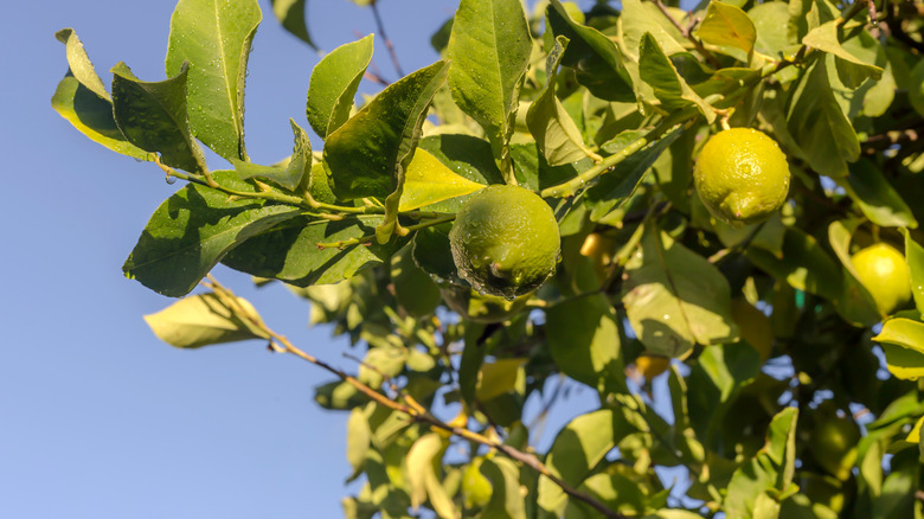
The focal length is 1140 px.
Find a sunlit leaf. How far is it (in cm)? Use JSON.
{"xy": [198, 234], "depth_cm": 63.6}
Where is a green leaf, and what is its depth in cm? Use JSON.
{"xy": [305, 250], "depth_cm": 66.2}
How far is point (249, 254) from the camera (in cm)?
65.7
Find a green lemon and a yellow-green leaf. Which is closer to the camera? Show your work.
Green lemon: at (505, 241), depth: about 58.1 cm
Yellow-green leaf: at (431, 183), depth: about 64.6 cm
Comparison: 58.1 < 64.6
Closer to the camera: green lemon
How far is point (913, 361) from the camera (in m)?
0.699
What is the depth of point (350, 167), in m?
0.601
